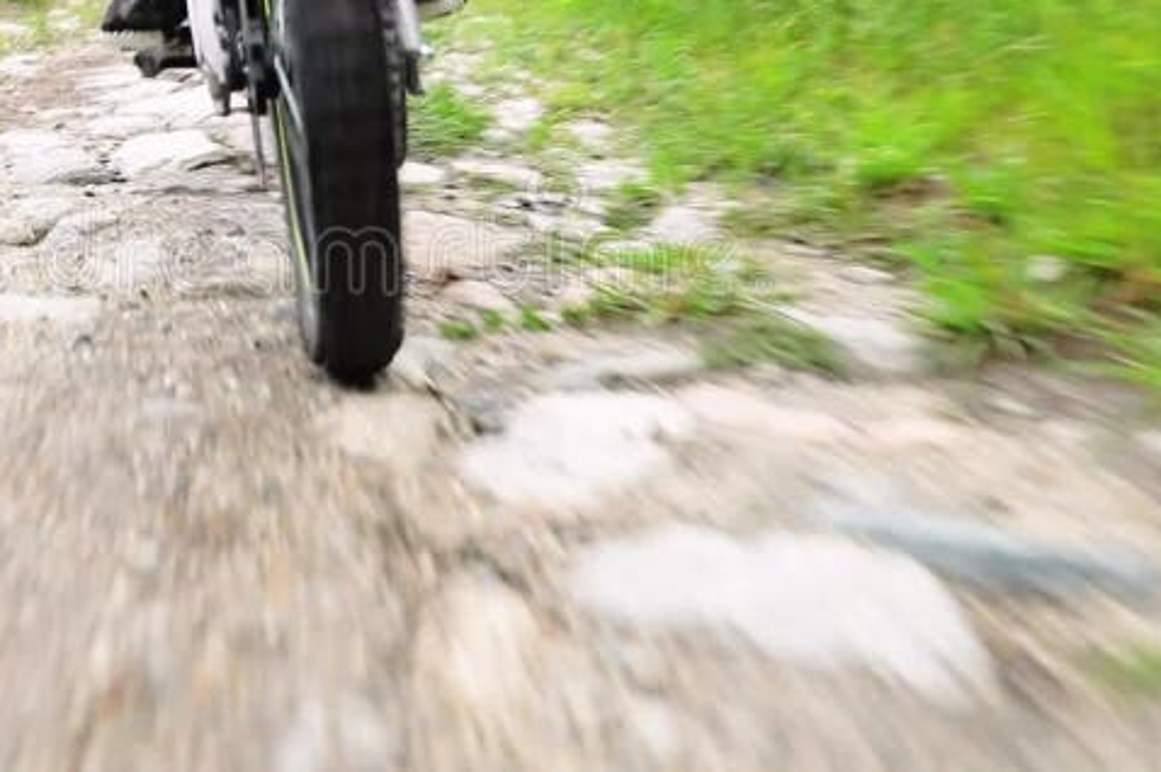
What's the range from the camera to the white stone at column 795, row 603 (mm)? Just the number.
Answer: 782
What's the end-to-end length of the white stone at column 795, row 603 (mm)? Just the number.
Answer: 259
